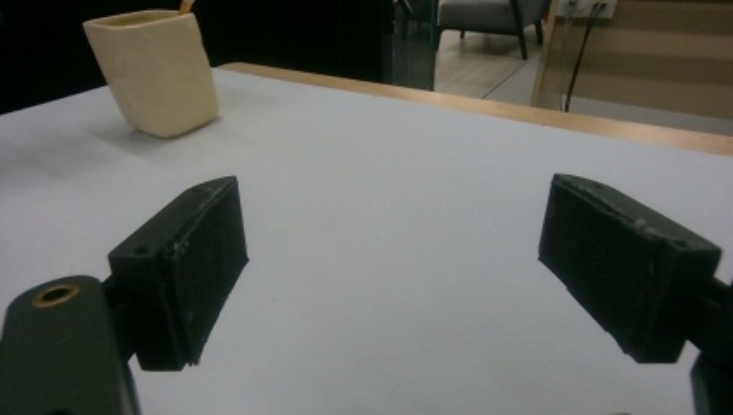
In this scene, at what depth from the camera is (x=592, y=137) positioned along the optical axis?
34.9cm

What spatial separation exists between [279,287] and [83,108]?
46.6 cm

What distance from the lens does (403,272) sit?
22.2cm

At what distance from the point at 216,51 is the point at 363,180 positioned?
1.036 metres

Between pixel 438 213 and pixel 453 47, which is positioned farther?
pixel 453 47

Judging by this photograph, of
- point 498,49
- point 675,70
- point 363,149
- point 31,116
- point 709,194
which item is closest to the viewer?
point 709,194

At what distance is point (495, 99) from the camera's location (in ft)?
7.872

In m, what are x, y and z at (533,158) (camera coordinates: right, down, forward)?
(0.144, -0.042, 0.323)

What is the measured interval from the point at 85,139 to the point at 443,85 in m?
2.541

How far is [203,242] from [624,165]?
336mm

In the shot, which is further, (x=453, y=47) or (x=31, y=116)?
(x=453, y=47)

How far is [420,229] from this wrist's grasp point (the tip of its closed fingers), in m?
0.144

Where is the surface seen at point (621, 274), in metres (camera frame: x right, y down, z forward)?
(0.054, 0.014, 0.079)

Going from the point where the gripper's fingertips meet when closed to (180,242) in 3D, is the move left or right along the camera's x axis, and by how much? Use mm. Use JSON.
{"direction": "left", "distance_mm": 44}

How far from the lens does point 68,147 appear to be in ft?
1.291

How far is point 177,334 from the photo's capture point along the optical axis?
0.231ft

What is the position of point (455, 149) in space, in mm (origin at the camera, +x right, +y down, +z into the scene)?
(82, -53, 345)

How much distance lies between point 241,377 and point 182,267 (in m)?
0.125

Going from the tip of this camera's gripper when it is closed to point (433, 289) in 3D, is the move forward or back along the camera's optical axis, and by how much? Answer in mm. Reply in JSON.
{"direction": "forward", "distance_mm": 97}

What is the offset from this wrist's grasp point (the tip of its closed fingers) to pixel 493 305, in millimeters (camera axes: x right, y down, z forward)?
(58, 45, 85)

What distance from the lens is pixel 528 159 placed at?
0.322m

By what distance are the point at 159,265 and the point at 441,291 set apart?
166 millimetres

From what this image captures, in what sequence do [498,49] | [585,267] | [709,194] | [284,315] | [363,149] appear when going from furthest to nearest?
[498,49] > [363,149] > [709,194] > [284,315] > [585,267]

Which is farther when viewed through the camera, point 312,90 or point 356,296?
point 312,90

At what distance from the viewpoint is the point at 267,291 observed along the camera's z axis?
216mm

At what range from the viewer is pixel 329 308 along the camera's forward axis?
20.3 cm

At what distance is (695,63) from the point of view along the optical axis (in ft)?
3.832
